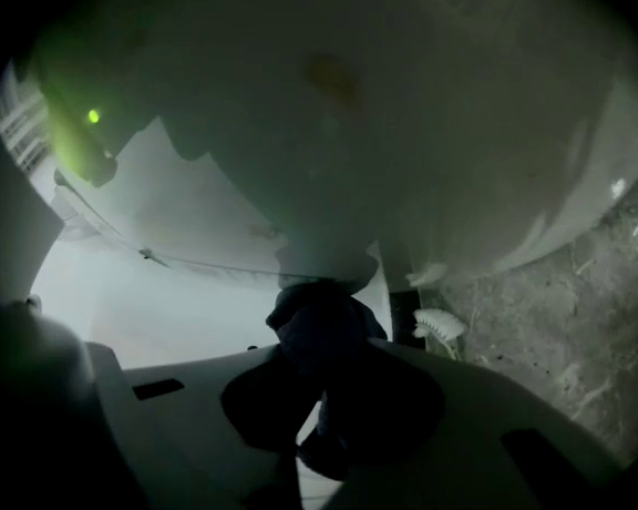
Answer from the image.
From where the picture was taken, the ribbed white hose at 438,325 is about 26 centimeters away.
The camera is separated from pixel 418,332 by 31 centimeters.
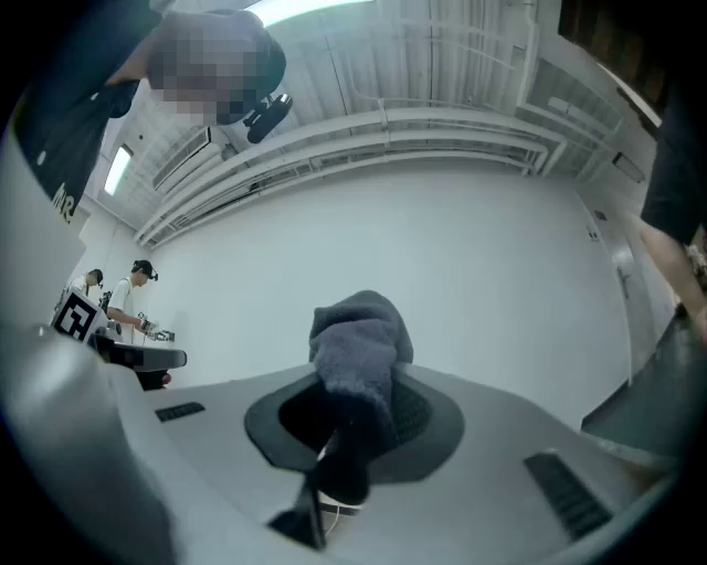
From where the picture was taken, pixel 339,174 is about 132 centimeters away.
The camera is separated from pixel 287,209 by 130 centimeters.
